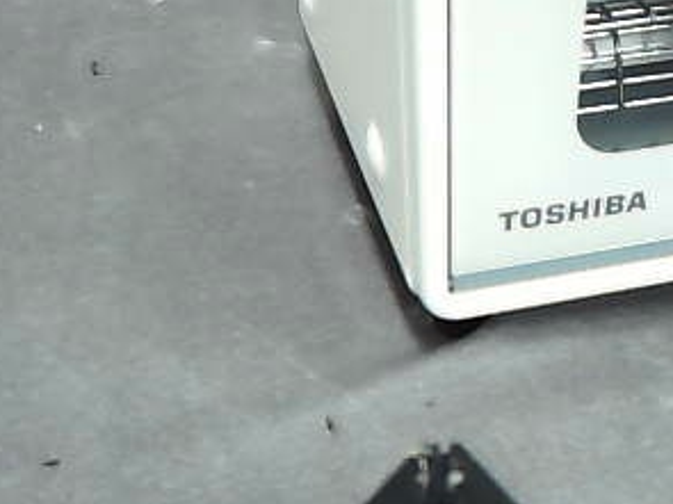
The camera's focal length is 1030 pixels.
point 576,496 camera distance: 25.5 centimetres
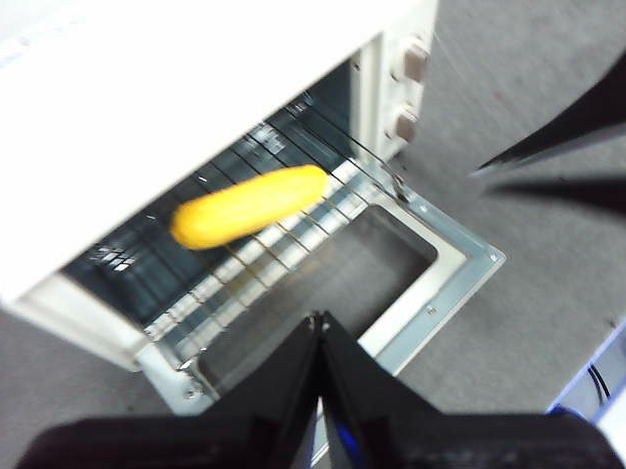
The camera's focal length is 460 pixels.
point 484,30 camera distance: 60.4 centimetres
